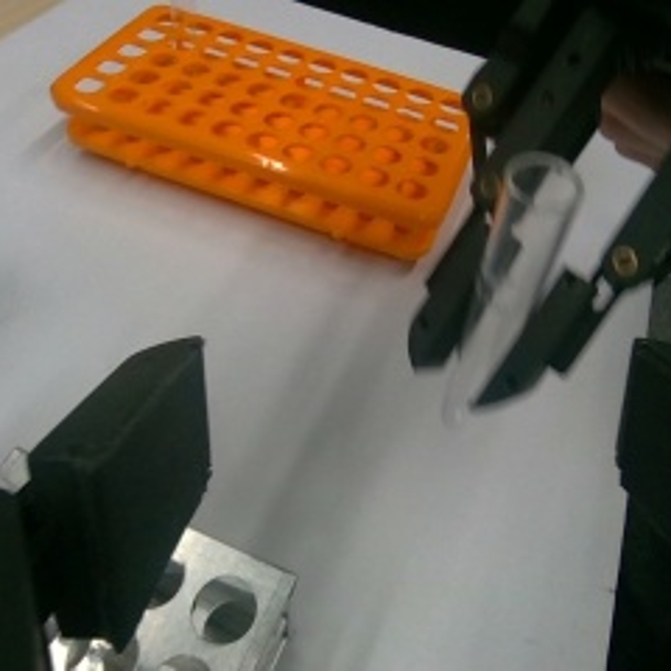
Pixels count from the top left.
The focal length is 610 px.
What's the physical length of the orange rack, in cm? Number only. 24.2
What depth does the camera see the orange rack at, in cm? Number only. 36.0
If I'm looking through this camera, how far away is the tube, in cm? Number only. 12.2
